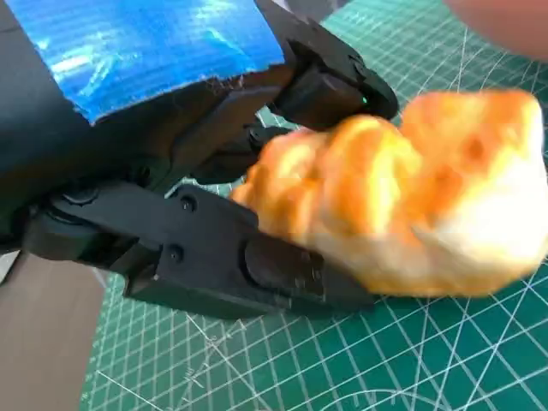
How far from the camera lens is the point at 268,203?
0.104 m

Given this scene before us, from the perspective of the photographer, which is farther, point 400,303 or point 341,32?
point 341,32

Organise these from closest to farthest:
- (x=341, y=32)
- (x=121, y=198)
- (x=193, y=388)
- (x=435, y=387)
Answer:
1. (x=121, y=198)
2. (x=435, y=387)
3. (x=193, y=388)
4. (x=341, y=32)

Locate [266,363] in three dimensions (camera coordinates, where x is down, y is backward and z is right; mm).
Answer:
(61, -132, -2)

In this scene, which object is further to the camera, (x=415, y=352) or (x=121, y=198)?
(x=415, y=352)

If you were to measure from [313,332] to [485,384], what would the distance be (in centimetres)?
5.7

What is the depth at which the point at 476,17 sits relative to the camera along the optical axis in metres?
0.122

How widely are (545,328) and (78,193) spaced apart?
124mm

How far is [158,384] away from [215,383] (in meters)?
0.033

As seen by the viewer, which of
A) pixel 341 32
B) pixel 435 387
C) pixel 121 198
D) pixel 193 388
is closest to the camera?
pixel 121 198

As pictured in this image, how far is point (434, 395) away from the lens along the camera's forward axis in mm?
98

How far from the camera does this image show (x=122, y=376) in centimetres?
16.7

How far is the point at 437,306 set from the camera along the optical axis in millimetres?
113

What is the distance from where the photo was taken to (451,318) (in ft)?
0.356

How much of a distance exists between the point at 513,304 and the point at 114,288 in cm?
21.5

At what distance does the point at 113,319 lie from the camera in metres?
0.200

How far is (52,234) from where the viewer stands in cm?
6.0

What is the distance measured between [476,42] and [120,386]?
0.266 metres

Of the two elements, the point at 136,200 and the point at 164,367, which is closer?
the point at 136,200

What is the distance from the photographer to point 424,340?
0.109 meters

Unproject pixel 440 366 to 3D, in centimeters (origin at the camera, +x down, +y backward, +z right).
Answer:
(4.9, -10.2, 5.1)

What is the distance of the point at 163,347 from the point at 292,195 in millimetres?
112

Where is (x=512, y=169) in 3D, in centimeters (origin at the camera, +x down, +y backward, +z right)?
(-0.9, -7.9, 5.7)
